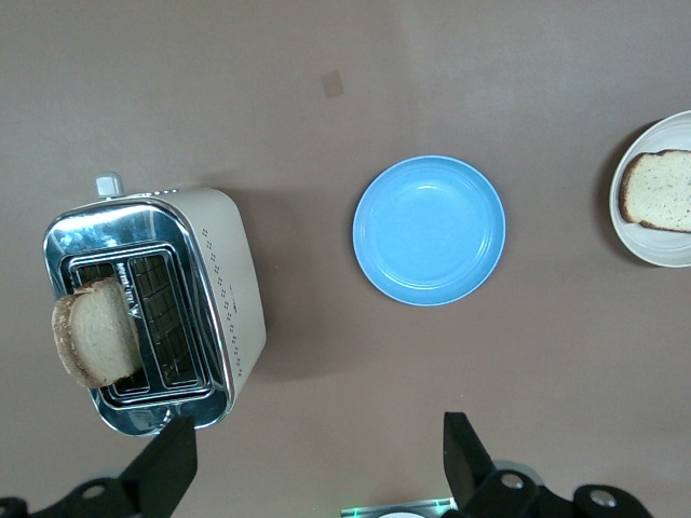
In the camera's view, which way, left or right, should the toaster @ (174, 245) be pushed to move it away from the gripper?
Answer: Left.
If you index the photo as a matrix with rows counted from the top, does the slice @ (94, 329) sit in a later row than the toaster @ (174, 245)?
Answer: Yes.
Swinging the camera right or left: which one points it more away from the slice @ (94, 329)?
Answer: Right.
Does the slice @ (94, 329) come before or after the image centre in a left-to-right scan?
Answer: Before.
